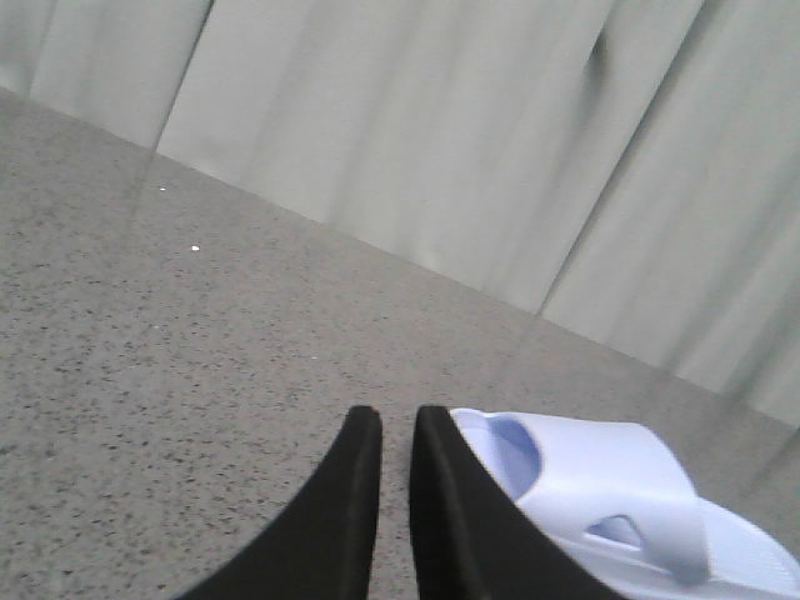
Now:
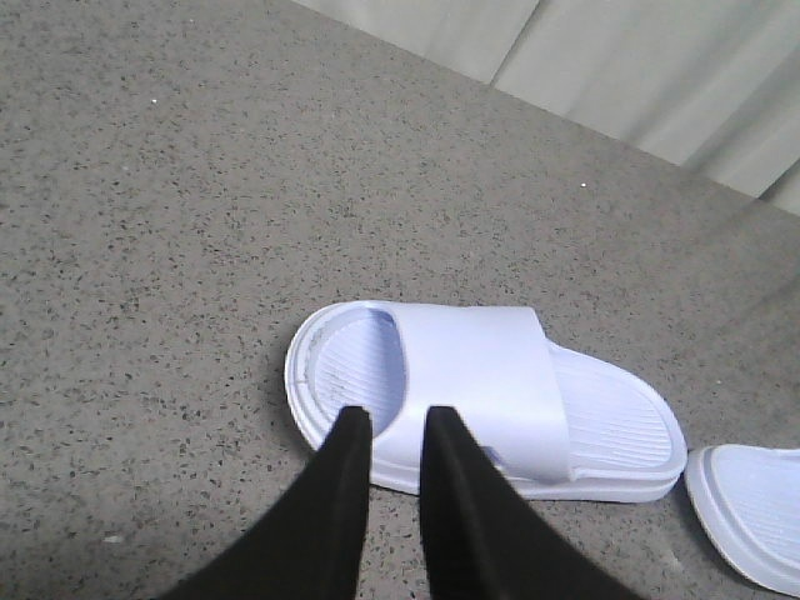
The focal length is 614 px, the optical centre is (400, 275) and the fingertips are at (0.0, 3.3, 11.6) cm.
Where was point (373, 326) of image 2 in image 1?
[490, 438]
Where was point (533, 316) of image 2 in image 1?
[653, 437]
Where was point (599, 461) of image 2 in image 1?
[729, 573]
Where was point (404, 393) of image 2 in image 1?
[539, 466]
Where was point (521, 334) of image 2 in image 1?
[645, 447]
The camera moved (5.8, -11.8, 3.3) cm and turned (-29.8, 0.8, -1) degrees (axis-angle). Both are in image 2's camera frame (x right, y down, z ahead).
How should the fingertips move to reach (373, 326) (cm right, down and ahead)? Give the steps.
In image 1: (490, 438)
Lens distortion: small
Without the rotation = (490, 438) rotated by (29.8, -0.8, 1) degrees = (481, 113)
Parallax in y = 113 − 326 = -213 px
Pixels from centre = 113 − 275 = -162 px
Depth = (focal length × move down − pixels from centre × move ahead) / parallax = (614 × (-11.8) − (-162) × 3.3) / (-213) = (-7245.2 − (-534.6)) / (-213) = -6710.6 / (-213) = 31.5 cm
Right of the camera = (x − centre x) × depth / focal length = (373 − 400) × 31.5 / 614 = -1.4 cm
Down from the camera = (y − centre y) × depth / focal length = (326 − 275) × 31.5 / 614 = 2.6 cm
From the fingertips = (right, down, depth) − fingertips = (-1.4, 2.6, 31.5) − (0.0, 3.3, 11.6) = (-1.4, -0.7, 19.9) cm
Between the fingers? no
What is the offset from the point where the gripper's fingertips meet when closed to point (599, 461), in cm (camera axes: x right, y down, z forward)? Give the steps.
In image 1: (729, 573)
Lens distortion: small
Without the rotation = (729, 573) rotated by (29.8, -0.8, 1) degrees = (684, 237)
Parallax in y = 237 − 461 = -224 px
Pixels from centre = 237 − 275 = -38 px
Depth = (focal length × move down − pixels from centre × move ahead) / parallax = (614 × (-11.8) − (-38) × 3.3) / (-224) = (-7245.2 − (-125.4)) / (-224) = -7119.8 / (-224) = 31.8 cm
Right of the camera = (x − centre x) × depth / focal length = (599 − 400) × 31.8 / 614 = 10.3 cm
Down from the camera = (y − centre y) × depth / focal length = (461 − 275) × 31.8 / 614 = 9.6 cm
From the fingertips = (right, down, depth) − fingertips = (10.3, 9.6, 31.8) − (0.0, 3.3, 11.6) = (10.3, 6.3, 20.2) cm
Between the fingers? no
